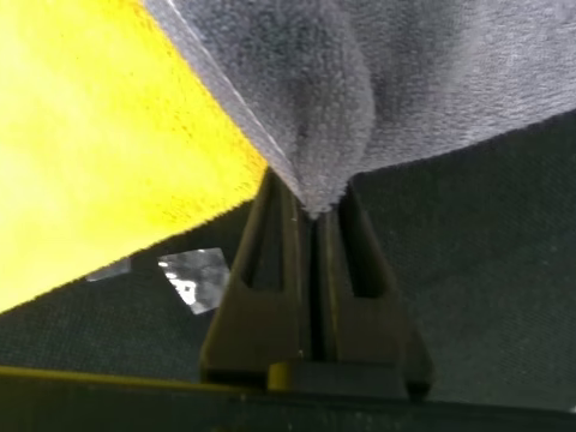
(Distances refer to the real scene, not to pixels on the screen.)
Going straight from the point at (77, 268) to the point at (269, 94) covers 7.6 cm.
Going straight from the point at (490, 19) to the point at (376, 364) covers 11.0 cm.
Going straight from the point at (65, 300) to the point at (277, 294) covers 7.4 cm.
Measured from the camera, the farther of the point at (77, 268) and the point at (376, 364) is the point at (77, 268).
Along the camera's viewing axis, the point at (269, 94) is 10.6 cm out.
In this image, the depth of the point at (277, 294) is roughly 8.0 cm.
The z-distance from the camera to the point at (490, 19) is 12.2 cm.
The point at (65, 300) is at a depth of 11.3 cm.
